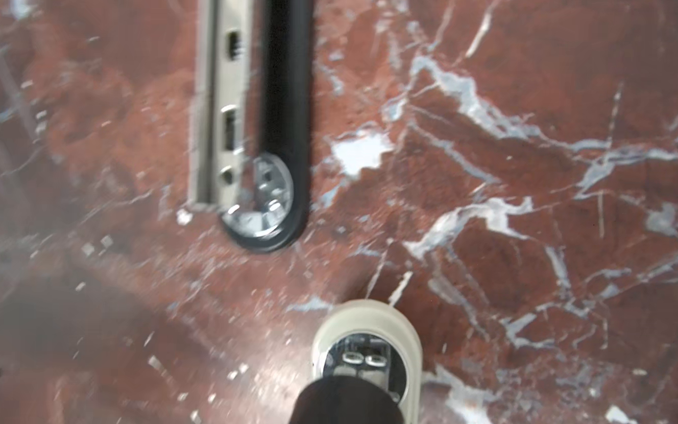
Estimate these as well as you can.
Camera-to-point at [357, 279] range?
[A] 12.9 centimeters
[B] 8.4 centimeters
A
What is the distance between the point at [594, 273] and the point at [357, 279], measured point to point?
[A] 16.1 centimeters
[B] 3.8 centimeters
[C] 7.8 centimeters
C
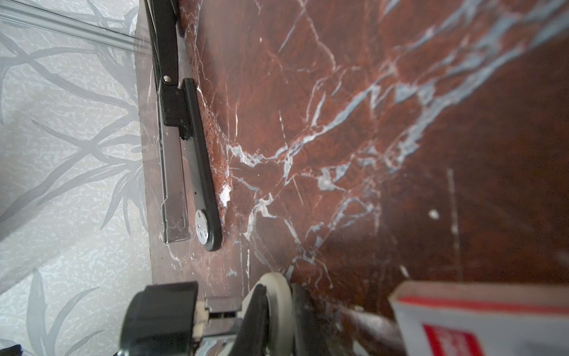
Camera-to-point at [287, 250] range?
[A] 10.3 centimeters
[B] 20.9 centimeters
A
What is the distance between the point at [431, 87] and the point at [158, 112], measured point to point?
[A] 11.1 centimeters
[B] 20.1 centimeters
B
